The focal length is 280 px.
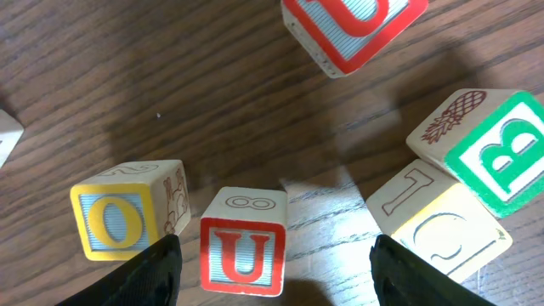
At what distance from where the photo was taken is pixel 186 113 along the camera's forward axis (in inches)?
4.61

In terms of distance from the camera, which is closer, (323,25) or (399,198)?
(323,25)

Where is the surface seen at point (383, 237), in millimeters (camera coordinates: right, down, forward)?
(35, 27, 89)

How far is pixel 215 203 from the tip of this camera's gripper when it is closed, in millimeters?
27

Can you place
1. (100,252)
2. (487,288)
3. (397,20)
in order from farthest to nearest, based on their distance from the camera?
(487,288) → (100,252) → (397,20)

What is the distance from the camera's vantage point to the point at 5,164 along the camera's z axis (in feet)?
0.418

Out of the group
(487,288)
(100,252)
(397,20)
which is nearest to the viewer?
(397,20)

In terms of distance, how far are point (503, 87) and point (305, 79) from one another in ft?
0.255

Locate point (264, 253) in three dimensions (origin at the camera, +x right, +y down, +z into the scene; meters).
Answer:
(-0.003, 0.034, 0.095)

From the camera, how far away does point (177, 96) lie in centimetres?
11.6

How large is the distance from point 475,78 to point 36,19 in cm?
17.9

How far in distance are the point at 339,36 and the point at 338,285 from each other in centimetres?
11.0

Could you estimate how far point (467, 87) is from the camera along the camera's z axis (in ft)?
0.355

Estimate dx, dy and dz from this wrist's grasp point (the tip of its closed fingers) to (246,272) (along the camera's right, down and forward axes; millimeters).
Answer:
(-9, 8, 2)

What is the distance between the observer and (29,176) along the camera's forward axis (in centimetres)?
12.8

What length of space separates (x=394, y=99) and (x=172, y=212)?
0.099 meters

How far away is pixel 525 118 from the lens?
81 millimetres

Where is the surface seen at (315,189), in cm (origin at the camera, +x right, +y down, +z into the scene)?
(1.8, 1.6, 12.1)

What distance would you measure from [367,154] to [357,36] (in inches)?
2.07

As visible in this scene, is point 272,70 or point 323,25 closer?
point 323,25

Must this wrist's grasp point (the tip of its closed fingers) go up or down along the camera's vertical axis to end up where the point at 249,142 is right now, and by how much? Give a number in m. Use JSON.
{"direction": "up", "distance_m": 0.038}

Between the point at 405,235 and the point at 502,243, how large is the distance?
0.102ft

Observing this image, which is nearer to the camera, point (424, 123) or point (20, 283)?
point (424, 123)

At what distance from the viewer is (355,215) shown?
0.122 meters

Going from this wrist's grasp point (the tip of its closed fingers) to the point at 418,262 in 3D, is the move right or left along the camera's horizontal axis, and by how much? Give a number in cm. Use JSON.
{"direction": "right", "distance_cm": 3.9}

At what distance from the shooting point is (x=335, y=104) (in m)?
0.112

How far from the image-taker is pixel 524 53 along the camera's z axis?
0.104m
